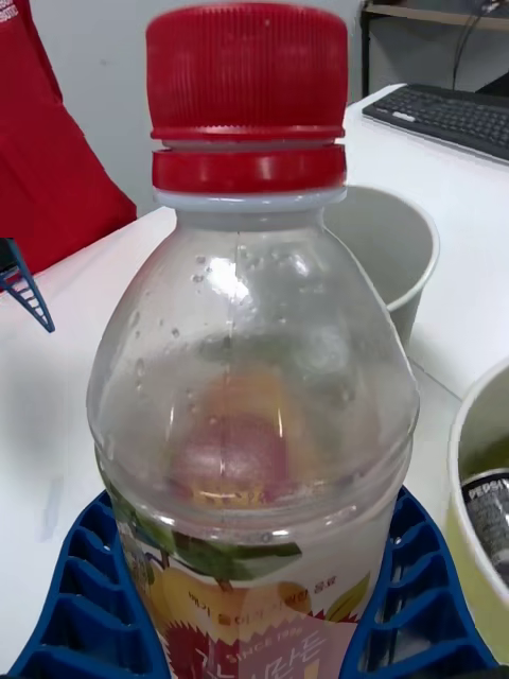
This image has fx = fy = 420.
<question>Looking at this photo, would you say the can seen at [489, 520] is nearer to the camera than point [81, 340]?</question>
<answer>yes</answer>
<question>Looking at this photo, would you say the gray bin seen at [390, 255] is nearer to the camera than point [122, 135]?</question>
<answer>yes</answer>
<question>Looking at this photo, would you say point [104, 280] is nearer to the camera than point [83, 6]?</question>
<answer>yes</answer>
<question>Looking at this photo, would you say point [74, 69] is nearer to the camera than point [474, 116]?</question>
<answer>no</answer>
